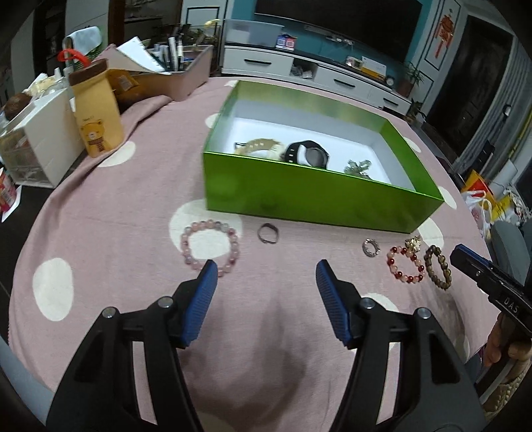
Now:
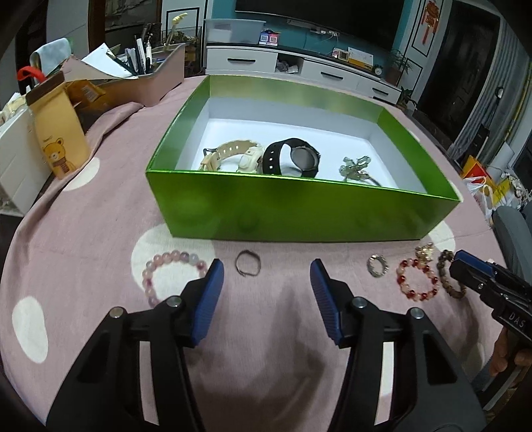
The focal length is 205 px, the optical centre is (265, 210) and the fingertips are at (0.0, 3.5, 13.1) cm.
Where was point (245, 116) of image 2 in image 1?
[267, 118]
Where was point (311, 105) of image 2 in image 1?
[323, 113]
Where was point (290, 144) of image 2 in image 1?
[306, 145]
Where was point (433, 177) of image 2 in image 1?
[423, 182]
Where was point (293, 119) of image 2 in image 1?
[307, 124]
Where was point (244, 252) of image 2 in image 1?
[266, 224]
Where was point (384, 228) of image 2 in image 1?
[379, 219]
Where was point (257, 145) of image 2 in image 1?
[280, 144]
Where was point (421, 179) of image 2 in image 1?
[413, 184]
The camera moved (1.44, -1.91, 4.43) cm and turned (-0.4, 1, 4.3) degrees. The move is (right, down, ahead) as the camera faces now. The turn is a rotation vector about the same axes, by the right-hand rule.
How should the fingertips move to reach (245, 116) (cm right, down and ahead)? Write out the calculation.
Match in image 1: (267, 118)
Lens distortion: too large to triangulate
Depth by eye ~ 27.6 cm
Right of the camera ~ -3.0 cm
Down from the camera ~ -13.8 cm
Offset = (right, down, depth) - fingertips = (-3.0, -13.8, 27.6) - (0.0, 3.5, 13.1) = (-3.0, -17.3, 14.5) cm
Between the fingers? no
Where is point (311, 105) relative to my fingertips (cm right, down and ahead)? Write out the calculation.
Match in image 1: (323, 113)
Lens distortion: too large to triangulate
Depth by eye ~ 26.4 cm
Right of the camera ~ 6.6 cm
Down from the camera ~ -15.3 cm
Offset = (right, down, depth) - fingertips = (6.6, -15.3, 26.4) - (0.0, 3.5, 13.1) = (6.6, -18.8, 13.3) cm
Between the fingers? no
